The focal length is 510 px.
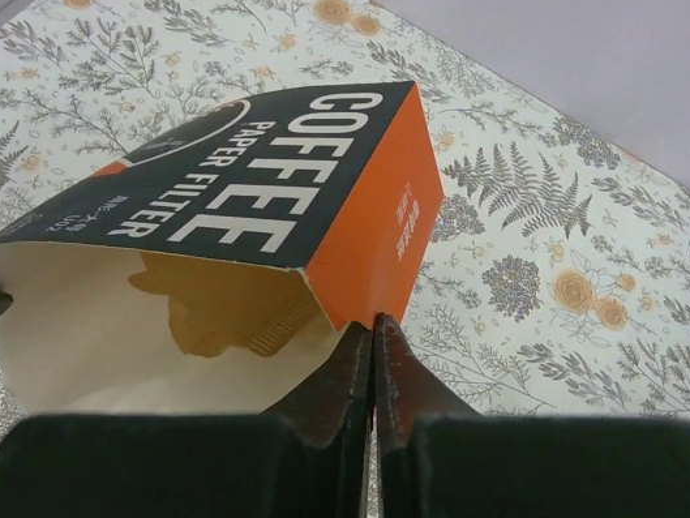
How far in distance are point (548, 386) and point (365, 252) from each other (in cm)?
36.3

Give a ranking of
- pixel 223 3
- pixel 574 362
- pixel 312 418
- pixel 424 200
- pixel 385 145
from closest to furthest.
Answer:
pixel 312 418
pixel 385 145
pixel 424 200
pixel 574 362
pixel 223 3

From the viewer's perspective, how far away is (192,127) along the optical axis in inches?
7.81

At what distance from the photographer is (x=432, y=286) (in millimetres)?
458

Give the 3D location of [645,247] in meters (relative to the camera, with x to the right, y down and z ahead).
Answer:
(0.301, -0.012, 0.492)

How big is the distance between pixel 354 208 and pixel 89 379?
12.3cm

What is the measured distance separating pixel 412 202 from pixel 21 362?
0.477ft

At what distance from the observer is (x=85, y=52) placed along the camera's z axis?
0.51 meters

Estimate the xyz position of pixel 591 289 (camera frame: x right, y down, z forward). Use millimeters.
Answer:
(235, 29, 471)

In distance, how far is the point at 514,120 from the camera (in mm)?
530

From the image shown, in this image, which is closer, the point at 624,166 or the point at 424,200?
the point at 424,200

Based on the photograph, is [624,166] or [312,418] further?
[624,166]

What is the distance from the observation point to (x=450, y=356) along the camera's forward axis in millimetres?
437

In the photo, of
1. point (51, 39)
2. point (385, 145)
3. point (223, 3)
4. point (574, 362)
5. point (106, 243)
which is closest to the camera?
point (106, 243)

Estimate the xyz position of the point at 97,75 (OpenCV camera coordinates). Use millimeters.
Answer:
(-236, -176, 502)

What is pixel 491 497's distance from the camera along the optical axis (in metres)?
0.03

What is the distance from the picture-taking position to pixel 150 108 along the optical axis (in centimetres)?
49.4

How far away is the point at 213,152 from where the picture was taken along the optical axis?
0.555 feet

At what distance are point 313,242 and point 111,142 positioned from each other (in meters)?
0.43

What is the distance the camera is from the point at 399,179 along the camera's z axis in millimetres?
165

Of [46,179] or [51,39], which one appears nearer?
[46,179]

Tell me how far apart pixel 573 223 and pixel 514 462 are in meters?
0.51
